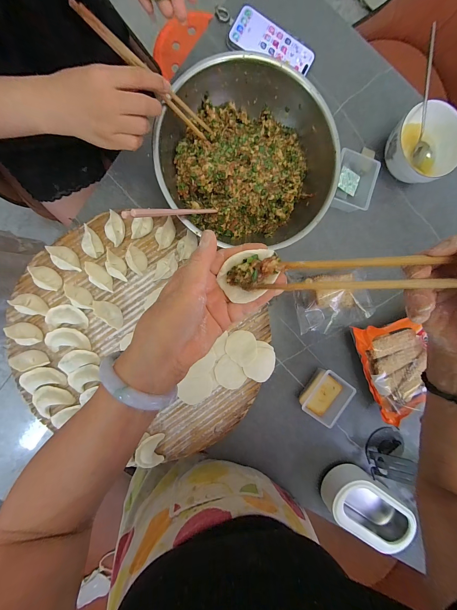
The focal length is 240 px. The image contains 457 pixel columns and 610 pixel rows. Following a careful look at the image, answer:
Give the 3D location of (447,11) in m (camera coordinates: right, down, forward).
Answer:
(0.580, -0.777, 0.645)

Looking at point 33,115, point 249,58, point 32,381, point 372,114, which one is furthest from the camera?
point 372,114

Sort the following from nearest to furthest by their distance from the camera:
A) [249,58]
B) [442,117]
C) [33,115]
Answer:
[33,115]
[249,58]
[442,117]

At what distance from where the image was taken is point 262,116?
406 mm

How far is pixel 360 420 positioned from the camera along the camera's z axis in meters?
0.513

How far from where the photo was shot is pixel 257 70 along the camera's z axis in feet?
1.157

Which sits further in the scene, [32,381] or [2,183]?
[2,183]

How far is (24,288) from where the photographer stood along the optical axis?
388 mm

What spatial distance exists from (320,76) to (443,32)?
58.4 centimetres

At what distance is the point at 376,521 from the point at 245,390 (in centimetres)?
42.8

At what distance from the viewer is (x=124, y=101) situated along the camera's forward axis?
268 mm

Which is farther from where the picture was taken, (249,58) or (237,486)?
(237,486)

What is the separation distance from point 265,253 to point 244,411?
13.31 inches

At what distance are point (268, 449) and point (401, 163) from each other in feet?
1.914

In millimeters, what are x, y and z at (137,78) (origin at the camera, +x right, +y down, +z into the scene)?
(-102, -254, 273)

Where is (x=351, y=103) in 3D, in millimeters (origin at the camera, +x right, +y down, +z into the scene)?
(232, -380, 459)

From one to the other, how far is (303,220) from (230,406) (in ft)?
1.158

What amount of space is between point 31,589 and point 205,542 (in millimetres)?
191

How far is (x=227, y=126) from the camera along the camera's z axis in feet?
1.277

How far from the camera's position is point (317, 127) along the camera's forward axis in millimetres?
376

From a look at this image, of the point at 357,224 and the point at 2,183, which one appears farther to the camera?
the point at 2,183

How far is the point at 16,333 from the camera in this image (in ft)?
1.224

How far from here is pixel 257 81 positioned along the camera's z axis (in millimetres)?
368
